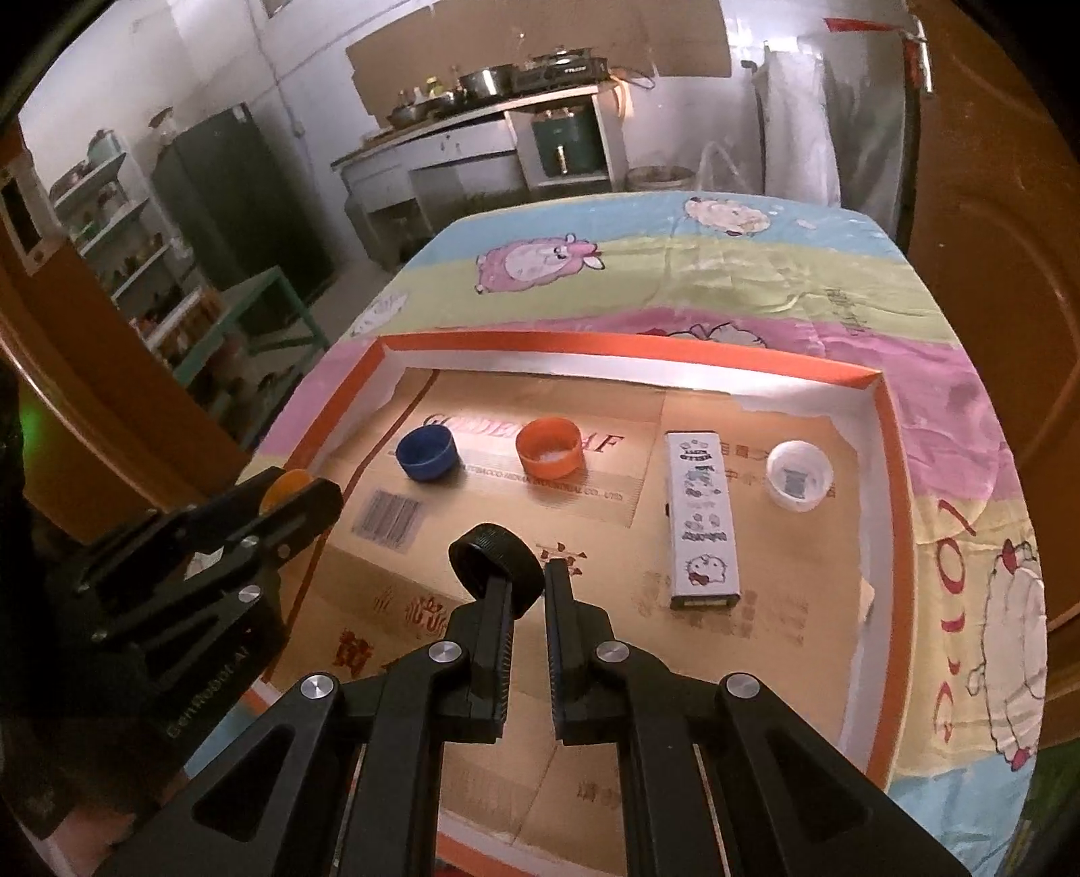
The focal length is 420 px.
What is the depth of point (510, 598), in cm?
9.9
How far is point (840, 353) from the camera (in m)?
0.194
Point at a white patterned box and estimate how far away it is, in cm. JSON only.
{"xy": [703, 530], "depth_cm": 14.4}
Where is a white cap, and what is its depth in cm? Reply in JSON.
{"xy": [798, 475], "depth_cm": 14.9}
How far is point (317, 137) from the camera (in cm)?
166.4
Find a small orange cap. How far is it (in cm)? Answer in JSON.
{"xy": [549, 446], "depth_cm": 19.7}
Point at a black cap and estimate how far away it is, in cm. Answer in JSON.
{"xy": [497, 564], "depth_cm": 11.2}
